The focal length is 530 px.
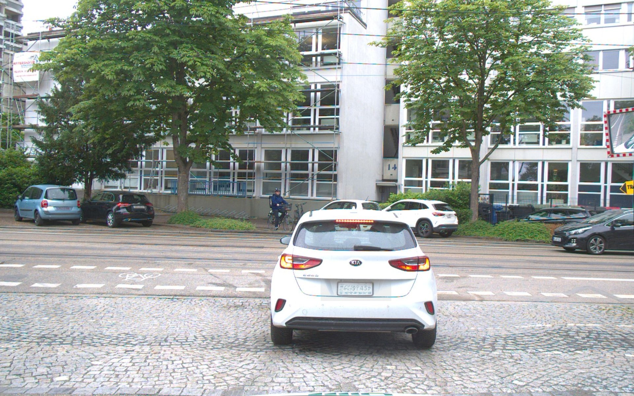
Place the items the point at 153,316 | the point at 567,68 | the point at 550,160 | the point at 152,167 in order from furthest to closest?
the point at 152,167 > the point at 550,160 > the point at 567,68 > the point at 153,316

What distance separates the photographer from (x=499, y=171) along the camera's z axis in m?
40.9

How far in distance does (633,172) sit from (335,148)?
18.6 m

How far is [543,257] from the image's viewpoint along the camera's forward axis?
15.4 metres

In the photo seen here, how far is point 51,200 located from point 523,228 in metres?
19.7

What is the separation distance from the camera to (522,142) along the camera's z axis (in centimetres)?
3568

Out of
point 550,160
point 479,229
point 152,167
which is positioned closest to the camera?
point 479,229

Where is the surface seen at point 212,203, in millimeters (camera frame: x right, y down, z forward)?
(-6736, 523, 32613)

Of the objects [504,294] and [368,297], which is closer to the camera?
[368,297]

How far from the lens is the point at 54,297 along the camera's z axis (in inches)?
329

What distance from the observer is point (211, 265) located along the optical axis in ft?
39.1

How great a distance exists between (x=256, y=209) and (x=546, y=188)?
18.9 metres

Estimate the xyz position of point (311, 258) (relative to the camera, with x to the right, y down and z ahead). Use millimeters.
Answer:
(-103, 606, 5294)

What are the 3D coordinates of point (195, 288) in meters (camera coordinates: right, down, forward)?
(-2.26, 1.60, 9.52)

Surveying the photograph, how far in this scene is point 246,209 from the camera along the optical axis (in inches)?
1250

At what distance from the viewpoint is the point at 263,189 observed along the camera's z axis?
3325 centimetres

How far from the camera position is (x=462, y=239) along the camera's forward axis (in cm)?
2178

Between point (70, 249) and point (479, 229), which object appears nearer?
point (70, 249)

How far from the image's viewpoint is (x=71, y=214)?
22.0m

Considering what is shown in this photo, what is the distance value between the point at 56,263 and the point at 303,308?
8.31 metres

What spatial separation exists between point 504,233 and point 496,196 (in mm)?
13630

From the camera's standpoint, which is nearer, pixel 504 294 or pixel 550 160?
pixel 504 294

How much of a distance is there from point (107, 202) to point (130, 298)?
14717 mm
